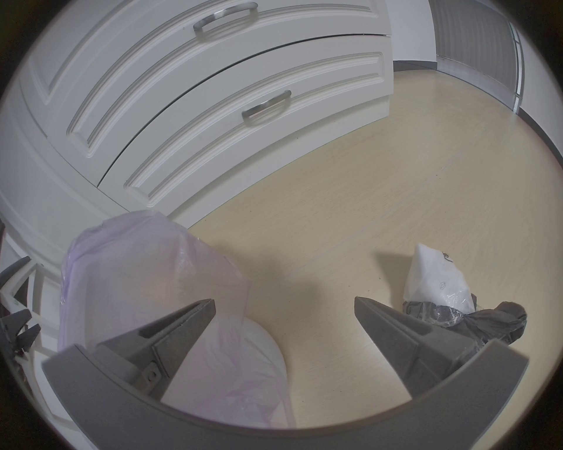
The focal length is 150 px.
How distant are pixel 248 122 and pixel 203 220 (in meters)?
0.282

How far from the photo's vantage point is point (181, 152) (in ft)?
0.817

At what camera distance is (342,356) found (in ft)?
0.526

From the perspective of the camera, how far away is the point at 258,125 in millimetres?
278

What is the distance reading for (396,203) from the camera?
239 mm

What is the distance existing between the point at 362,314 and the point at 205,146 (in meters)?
0.349

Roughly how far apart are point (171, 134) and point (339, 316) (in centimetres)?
41.6

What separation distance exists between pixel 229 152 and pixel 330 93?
270 mm

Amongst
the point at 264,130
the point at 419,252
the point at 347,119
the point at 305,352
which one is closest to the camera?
the point at 419,252

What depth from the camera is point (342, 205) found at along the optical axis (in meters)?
0.277

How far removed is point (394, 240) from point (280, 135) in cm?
31.0

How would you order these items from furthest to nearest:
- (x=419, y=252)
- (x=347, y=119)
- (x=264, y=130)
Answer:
(x=347, y=119)
(x=264, y=130)
(x=419, y=252)

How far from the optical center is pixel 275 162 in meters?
0.371

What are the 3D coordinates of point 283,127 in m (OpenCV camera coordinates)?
(0.005, -0.216, 0.302)

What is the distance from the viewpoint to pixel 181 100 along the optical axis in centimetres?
18.2

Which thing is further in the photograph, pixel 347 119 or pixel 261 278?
pixel 347 119

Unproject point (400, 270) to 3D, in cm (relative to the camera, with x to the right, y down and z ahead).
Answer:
(17.8, 6.7, 18.8)

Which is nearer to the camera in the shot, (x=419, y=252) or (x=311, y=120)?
(x=419, y=252)

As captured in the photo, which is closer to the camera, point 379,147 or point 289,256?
point 289,256

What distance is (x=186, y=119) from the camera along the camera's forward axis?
211 millimetres

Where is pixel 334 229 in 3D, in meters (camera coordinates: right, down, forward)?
(0.094, 0.007, 0.260)

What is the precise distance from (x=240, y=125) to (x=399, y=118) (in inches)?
19.79

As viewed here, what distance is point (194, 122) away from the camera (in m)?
0.222
